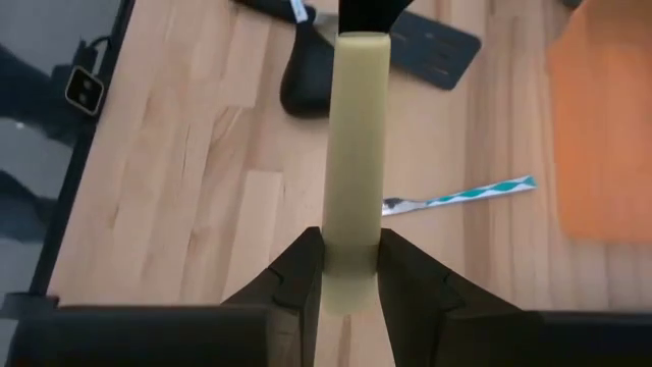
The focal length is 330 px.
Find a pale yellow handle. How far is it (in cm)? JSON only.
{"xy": [361, 69], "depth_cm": 8.3}
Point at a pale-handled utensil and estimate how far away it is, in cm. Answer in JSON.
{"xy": [397, 205], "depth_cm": 36.0}
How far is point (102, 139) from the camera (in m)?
0.40
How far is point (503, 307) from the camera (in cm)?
6.1
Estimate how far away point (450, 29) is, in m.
0.41
